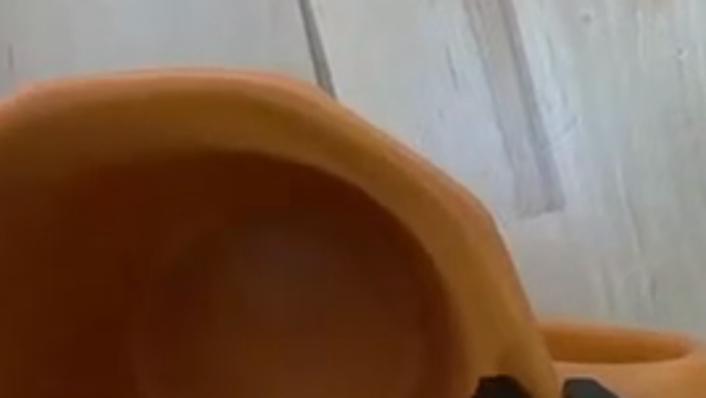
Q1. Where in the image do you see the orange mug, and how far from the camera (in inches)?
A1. (140, 349), 6.0 in

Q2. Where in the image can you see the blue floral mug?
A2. The camera can't see the blue floral mug from here.

